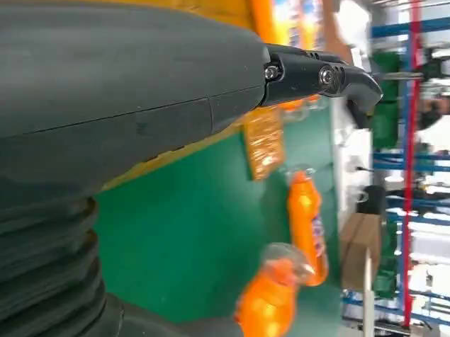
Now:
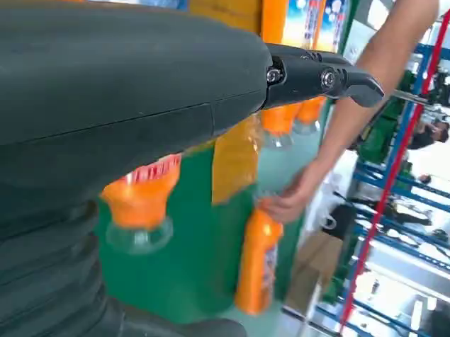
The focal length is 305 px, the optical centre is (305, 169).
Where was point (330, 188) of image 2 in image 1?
[353, 165]
